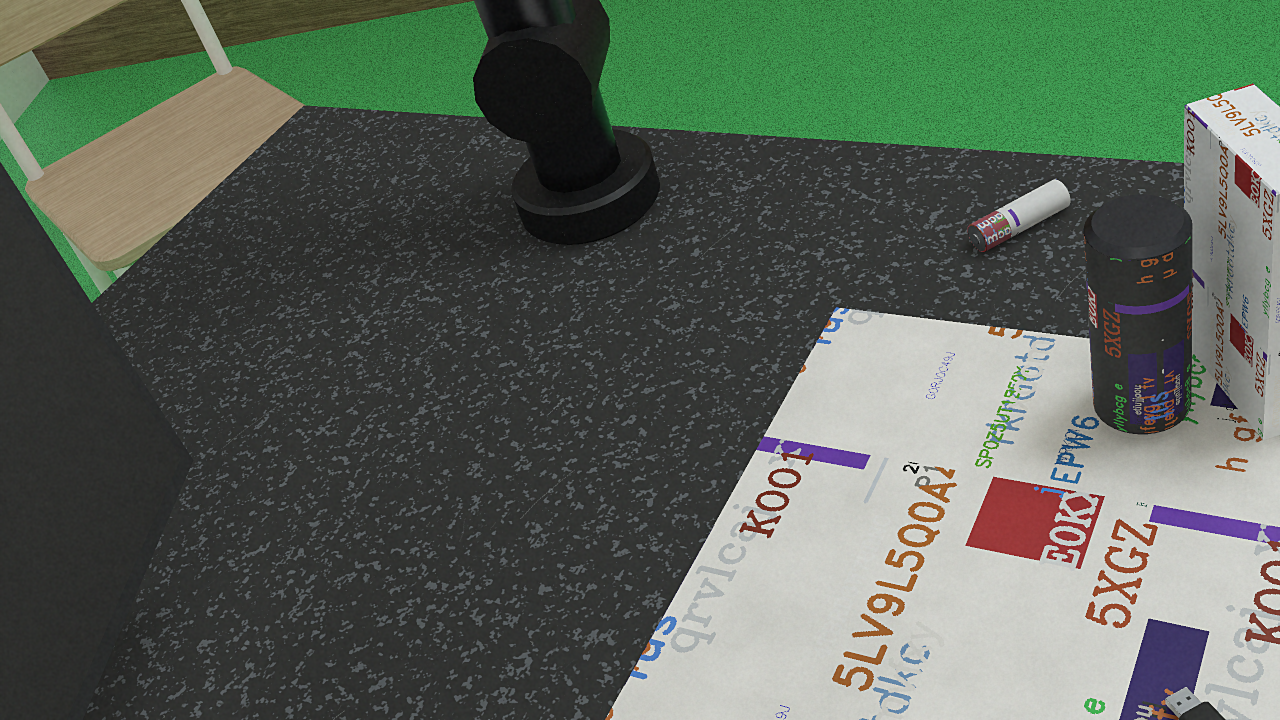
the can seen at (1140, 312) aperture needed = 52 millimetres
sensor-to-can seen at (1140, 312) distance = 725 millimetres
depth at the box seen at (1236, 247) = 719 millimetres
